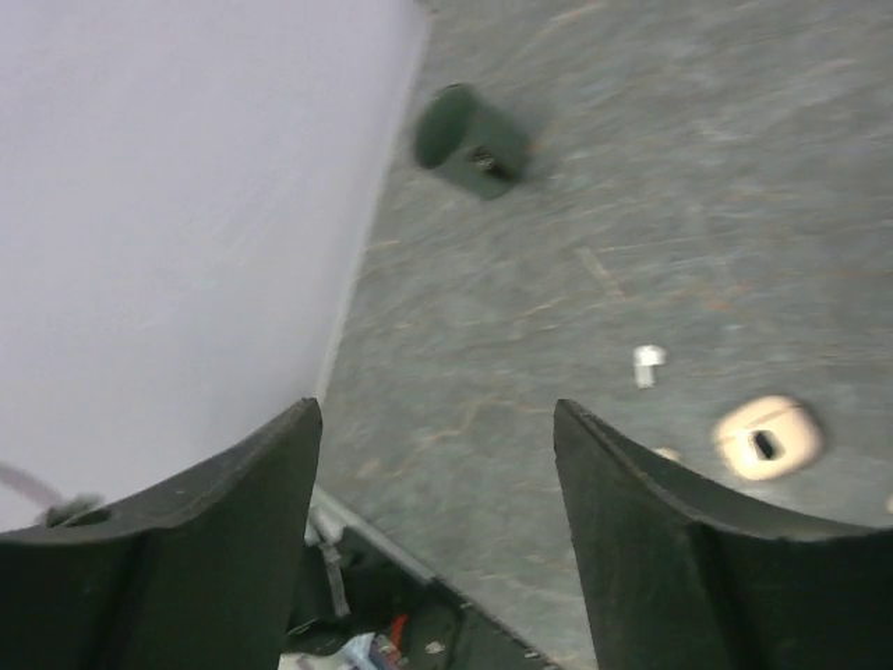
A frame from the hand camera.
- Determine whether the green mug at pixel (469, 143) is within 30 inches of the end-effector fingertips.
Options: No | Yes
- Yes
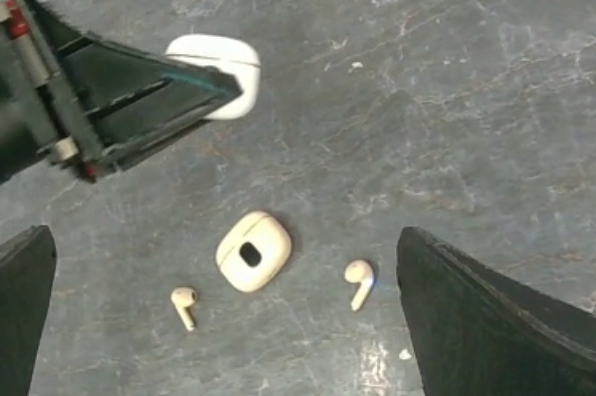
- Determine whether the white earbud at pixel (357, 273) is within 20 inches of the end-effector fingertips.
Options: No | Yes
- Yes
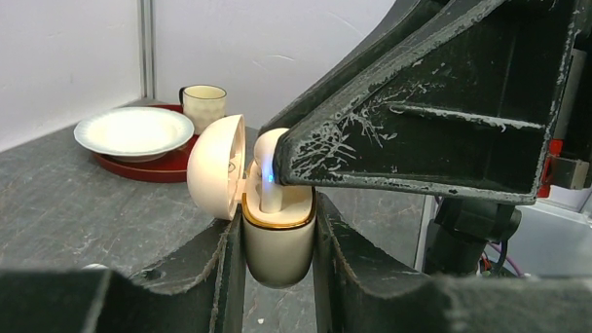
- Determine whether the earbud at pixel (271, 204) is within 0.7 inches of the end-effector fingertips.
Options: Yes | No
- No
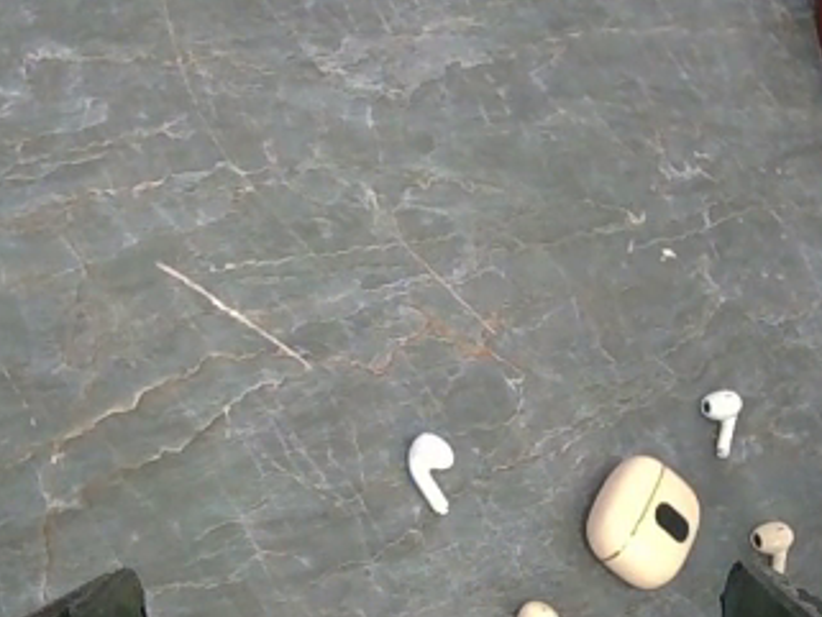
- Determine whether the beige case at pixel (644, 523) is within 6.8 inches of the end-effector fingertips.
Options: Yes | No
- No
